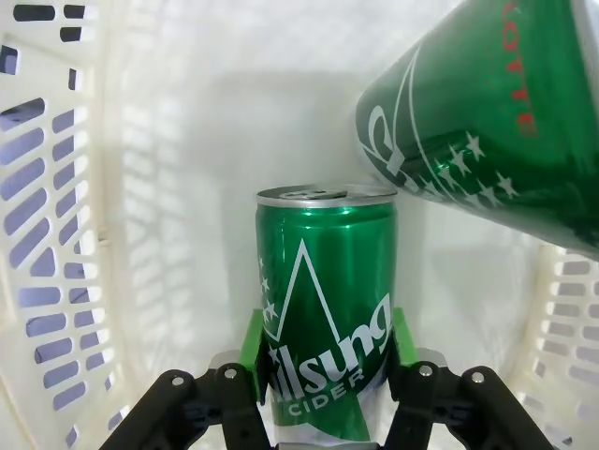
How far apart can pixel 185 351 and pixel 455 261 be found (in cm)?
14.7

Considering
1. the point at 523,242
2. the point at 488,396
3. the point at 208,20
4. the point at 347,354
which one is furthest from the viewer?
the point at 523,242

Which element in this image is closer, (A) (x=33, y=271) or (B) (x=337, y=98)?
(A) (x=33, y=271)

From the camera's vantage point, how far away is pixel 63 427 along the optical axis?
0.10m

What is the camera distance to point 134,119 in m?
0.14

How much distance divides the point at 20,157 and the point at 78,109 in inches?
1.73

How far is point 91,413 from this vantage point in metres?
0.12

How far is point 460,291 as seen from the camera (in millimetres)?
161

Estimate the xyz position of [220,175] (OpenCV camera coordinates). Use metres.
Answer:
(-0.035, -0.025, 0.149)

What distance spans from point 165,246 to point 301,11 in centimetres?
12.7

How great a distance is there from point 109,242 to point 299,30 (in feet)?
0.44

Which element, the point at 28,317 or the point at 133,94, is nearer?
the point at 28,317

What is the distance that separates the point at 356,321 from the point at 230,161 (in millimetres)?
88

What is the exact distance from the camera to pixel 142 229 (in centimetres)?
15.2

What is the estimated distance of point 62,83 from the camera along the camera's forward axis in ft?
0.34

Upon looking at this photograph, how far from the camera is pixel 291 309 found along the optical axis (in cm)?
10.6

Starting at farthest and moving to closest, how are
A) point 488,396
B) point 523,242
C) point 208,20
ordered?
1. point 523,242
2. point 208,20
3. point 488,396

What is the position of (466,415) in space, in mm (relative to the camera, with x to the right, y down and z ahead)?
(52, 57, 85)

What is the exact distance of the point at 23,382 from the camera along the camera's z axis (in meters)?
0.08

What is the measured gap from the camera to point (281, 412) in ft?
0.39

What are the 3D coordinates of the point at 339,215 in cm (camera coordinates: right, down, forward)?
(1.2, -0.5, 9.8)

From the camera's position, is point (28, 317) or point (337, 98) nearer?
point (28, 317)
